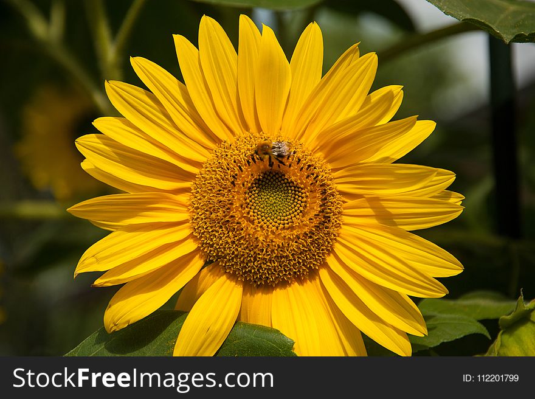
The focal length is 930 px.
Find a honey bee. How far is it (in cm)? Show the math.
Position in the image: (273, 151)
Opposite edges: (255, 151), (293, 151)
Span in pixels = 293 − 255 = 38 px
Physical span ≈ 1.4 cm
Distance = focal length × physical span / span in pixels = 930 × 1.4 / 38 = 34.3 cm
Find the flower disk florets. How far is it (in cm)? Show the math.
Position in the image: (265, 211)
Opposite edges: (197, 176), (332, 245)
Span in pixels = √((332 − 197)² + (245 − 176)²) = 152 px
Physical span ≈ 5.7 cm
Distance = focal length × physical span / span in pixels = 930 × 5.7 / 152 = 34.9 cm
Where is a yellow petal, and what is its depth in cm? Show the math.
Position in the image: (134, 208)
Opposite edges: (67, 210), (187, 207)
Span in pixels = √((187 − 67)² + (210 − 207)²) = 120 px
Physical span ≈ 4.4 cm
Distance = focal length × physical span / span in pixels = 930 × 4.4 / 120 = 34.1 cm
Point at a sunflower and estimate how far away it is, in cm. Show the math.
Position in the image: (266, 197)
Opposite edges: (78, 140), (461, 264)
Span in pixels = √((461 − 78)² + (264 − 140)²) = 403 px
Physical span ≈ 14.7 cm
Distance = focal length × physical span / span in pixels = 930 × 14.7 / 403 = 33.9 cm
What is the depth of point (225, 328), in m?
0.334
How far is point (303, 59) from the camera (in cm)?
33.3
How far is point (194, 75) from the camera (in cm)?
33.7
